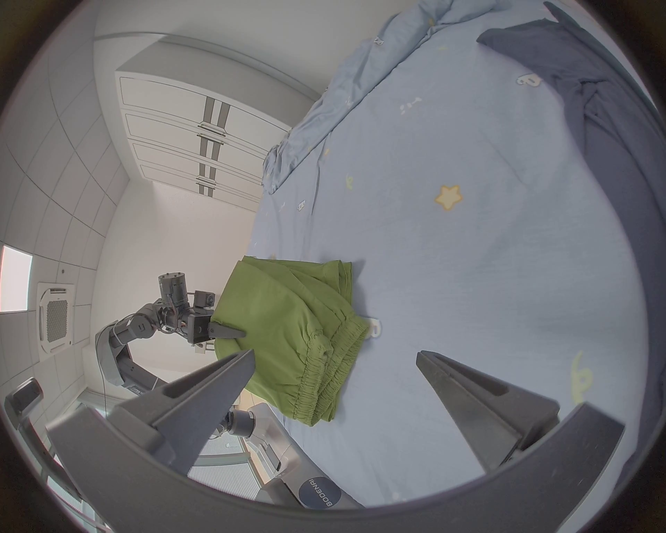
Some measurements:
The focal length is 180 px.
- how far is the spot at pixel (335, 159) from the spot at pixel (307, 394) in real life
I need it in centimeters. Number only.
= 52.8
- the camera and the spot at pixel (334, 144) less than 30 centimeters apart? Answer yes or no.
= No.
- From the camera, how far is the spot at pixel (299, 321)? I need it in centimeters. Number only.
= 25.2
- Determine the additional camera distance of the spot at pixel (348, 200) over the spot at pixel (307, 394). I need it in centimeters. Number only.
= 12.6
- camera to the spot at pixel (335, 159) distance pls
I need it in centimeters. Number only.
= 44.6
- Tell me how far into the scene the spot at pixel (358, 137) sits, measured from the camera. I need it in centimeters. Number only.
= 37.9
